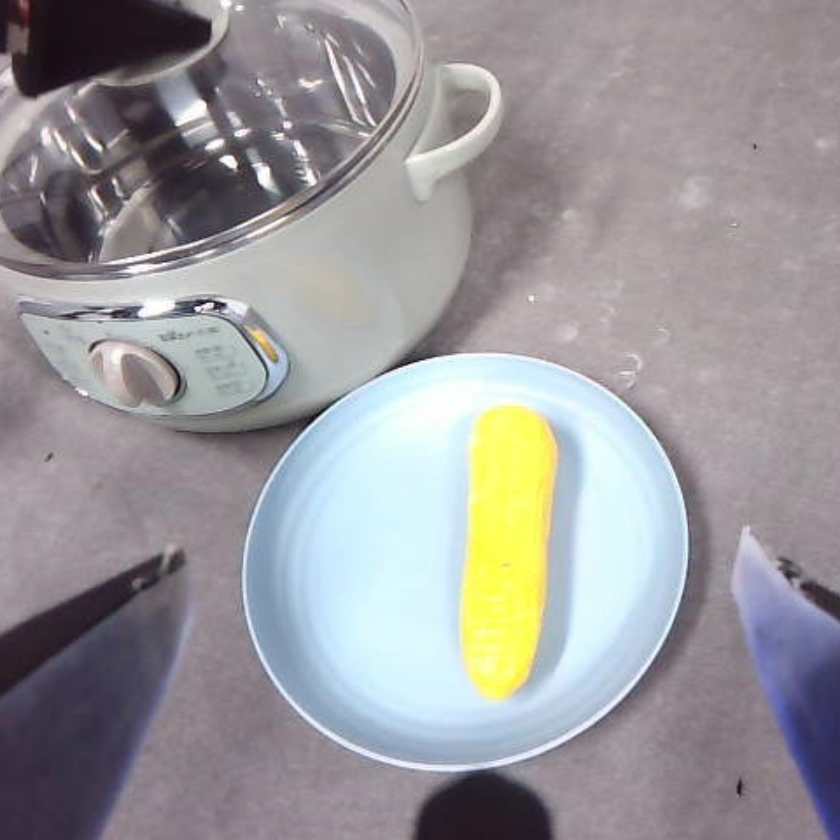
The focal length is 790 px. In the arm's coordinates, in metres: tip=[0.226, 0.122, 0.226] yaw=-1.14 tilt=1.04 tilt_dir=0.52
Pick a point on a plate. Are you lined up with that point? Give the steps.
Plate: pixel (335, 578)
Going straight down, the gripper lands at: (544, 827)
Gap right in the picture ≈ -0.093 m
Gap up in the picture ≈ 0.104 m
Picture right, in the arm's axes = (cos(yaw), sin(yaw)) = (cos(-1.14), sin(-1.14)) = (0.418, -0.909)
Picture up, in the arm's axes = (-sin(yaw), cos(yaw)) = (0.909, 0.418)
Move = gap right * picture right + gap up * picture up = -0.093 * (0.418, -0.909) + 0.104 * (0.909, 0.418) = (0.056, 0.128) m
New position = tip + move = (0.226, 0.122) + (0.056, 0.128) = (0.282, 0.250) m
Length of the move = sqrt(0.056^2 + 0.128^2) = 0.140 m
Lined up (within 0.02 m)? 0.140 >= 0.02, so no
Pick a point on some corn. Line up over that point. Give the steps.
Corn: pixel (510, 548)
Going straight down, the gripper lands at: (544, 827)
Gap right in the picture ≈ -0.008 m
Gap up in the picture ≈ 0.096 m
Picture right, in the arm's axes = (cos(yaw), sin(yaw)) = (cos(-1.14), sin(-1.14)) = (0.418, -0.909)
Picture up, in the arm's axes = (-sin(yaw), cos(yaw)) = (0.909, 0.418)
Move = gap right * picture right + gap up * picture up = -0.008 * (0.418, -0.909) + 0.096 * (0.909, 0.418) = (0.084, 0.047) m
New position = tip + move = (0.226, 0.122) + (0.084, 0.047) = (0.310, 0.169) m
Length of the move = sqrt(0.084^2 + 0.047^2) = 0.096 m
Lined up to begin with (within 0.02 m)? 0.096 >= 0.02, so no
